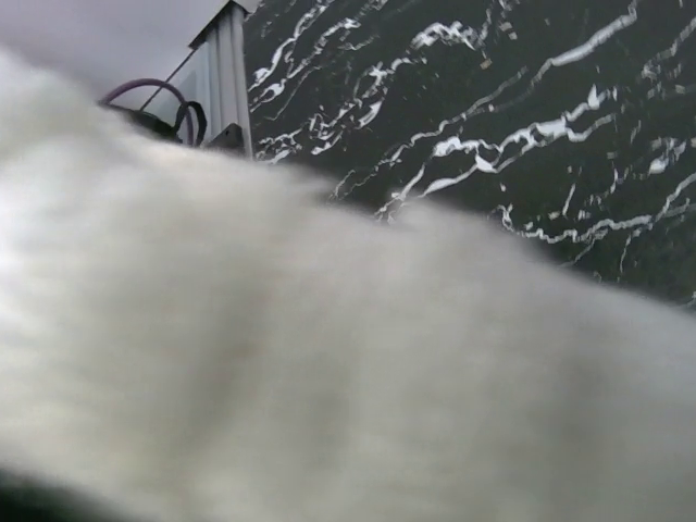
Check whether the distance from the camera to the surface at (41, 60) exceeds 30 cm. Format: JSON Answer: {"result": true}
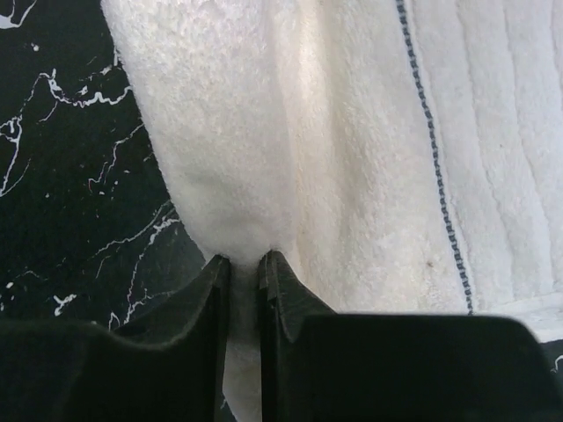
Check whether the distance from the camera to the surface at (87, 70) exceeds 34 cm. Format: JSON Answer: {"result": false}
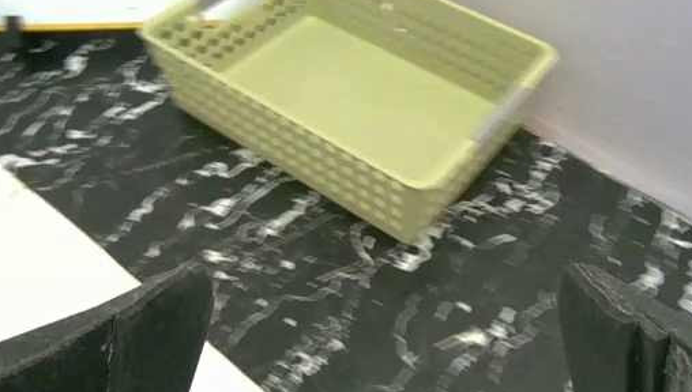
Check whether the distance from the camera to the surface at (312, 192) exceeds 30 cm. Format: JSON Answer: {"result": true}
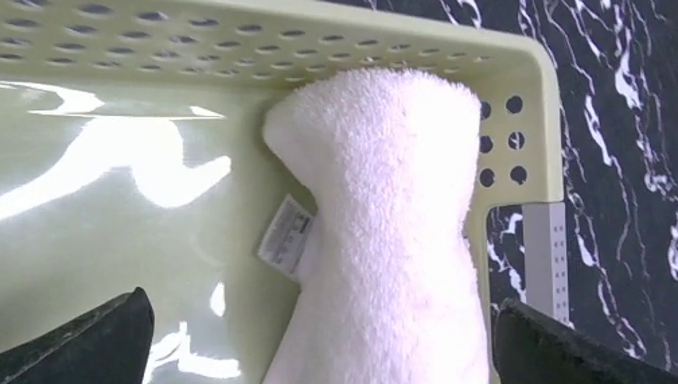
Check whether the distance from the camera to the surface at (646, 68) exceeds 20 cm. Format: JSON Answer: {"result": true}
